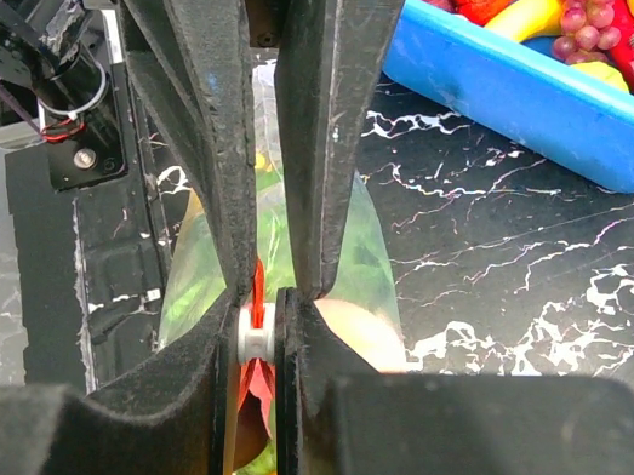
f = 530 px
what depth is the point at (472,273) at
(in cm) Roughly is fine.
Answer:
42 centimeters
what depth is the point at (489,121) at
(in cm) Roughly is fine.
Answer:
45 centimeters
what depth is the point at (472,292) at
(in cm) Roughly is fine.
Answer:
42 centimeters
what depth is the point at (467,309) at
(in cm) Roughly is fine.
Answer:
41 centimeters
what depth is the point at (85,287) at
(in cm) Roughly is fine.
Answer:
43 centimeters
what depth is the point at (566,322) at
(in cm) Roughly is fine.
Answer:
41 centimeters
